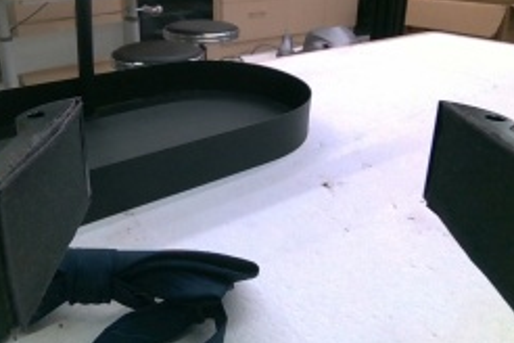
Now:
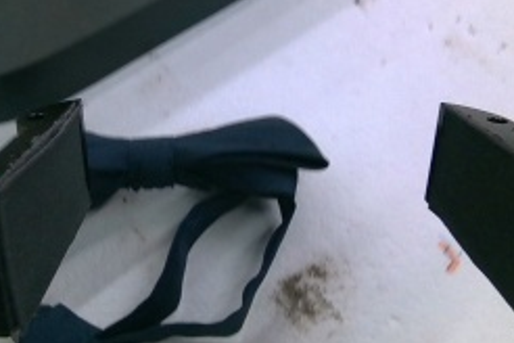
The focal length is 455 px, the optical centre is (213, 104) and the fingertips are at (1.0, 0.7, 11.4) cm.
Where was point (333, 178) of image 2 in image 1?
[283, 323]
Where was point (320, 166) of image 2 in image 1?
[252, 272]
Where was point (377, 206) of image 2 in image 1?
out of view
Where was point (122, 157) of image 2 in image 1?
[64, 263]
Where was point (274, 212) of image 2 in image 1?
[210, 332]
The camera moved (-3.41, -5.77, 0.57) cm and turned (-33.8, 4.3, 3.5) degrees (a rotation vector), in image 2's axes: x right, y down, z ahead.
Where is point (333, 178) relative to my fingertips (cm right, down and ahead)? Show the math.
Match in image 1: (283, 323)
Lens distortion: small
Corrected for the turn = (283, 323) rotated by (33.8, -4.3, -3.5) degrees = (247, 36)
Shift in y = 36 - 178 = -142 px
Pixels from centre = 36 - 104 = -68 px
Depth = (focal length * move down - pixels from centre * move ahead) / shift = (455 * (-5.77) - (-68) * 0.57) / (-142) = (-2625.35 - (-38.76)) / (-142) = -2586.59 / (-142) = 18.2 cm
Right of the camera = (x - centre x) * depth / focal length = (333 - 213) * 18.2 / 455 = 4.8 cm
Down from the camera = (y - centre y) * depth / focal length = (178 - 104) * 18.2 / 455 = 3.0 cm
Offset = (right, down, depth) - fingertips = (4.8, 3.0, 18.2) - (1.0, 0.7, 11.4) = (3.8, 2.3, 6.8) cm
Between the fingers? no
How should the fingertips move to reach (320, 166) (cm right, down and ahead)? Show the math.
Match in image 1: (252, 272)
Lens distortion: small
Corrected for the turn = (252, 272) rotated by (33.8, -4.3, -3.5) degrees = (218, -7)
Shift in y = -7 - 166 = -173 px
Pixels from centre = -7 - 104 = -111 px
Depth = (focal length * move down - pixels from centre * move ahead) / shift = (455 * (-5.77) - (-111) * 0.57) / (-173) = (-2625.35 - (-63.27)) / (-173) = -2562.08 / (-173) = 14.8 cm
Right of the camera = (x - centre x) * depth / focal length = (320 - 213) * 14.8 / 455 = 3.5 cm
Down from the camera = (y - centre y) * depth / focal length = (166 - 104) * 14.8 / 455 = 2.0 cm
Offset = (right, down, depth) - fingertips = (3.5, 2.0, 14.8) - (1.0, 0.7, 11.4) = (2.5, 1.3, 3.4) cm
Between the fingers? no
